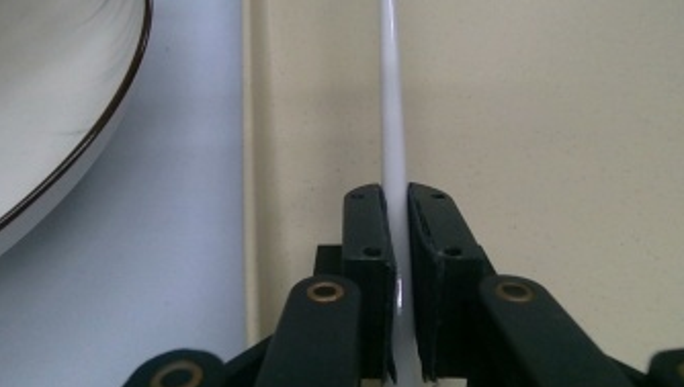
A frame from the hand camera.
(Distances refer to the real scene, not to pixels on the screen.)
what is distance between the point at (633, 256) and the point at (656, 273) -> about 0.7 centimeters
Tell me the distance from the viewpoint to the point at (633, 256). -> about 12.1 centimeters
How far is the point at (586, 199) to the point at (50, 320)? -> about 14.5 centimeters
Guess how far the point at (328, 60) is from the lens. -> about 15.2 centimeters
